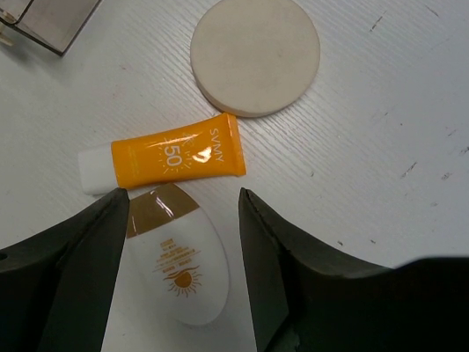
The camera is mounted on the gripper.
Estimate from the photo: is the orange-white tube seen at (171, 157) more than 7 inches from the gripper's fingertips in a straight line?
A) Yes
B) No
B) No

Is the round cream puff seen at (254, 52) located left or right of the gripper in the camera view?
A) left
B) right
B) right

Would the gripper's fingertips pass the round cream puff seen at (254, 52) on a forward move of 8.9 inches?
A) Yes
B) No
A) Yes

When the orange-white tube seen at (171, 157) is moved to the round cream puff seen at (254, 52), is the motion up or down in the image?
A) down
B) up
B) up

